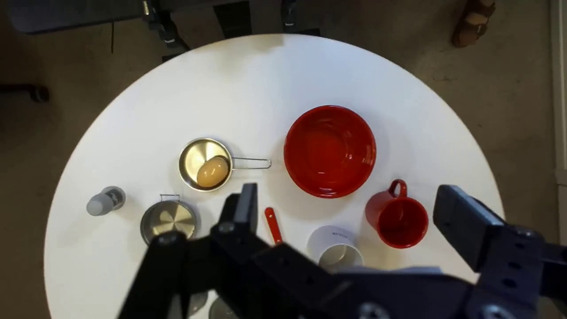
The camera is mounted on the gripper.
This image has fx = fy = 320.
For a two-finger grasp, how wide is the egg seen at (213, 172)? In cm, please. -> It's about 7.0 cm across.
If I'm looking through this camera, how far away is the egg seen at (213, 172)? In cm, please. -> 60.6 cm from the camera.
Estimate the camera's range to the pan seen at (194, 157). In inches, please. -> Maybe 24.0 in.
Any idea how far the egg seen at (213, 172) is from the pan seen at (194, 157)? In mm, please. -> Roughly 47 mm in a straight line.
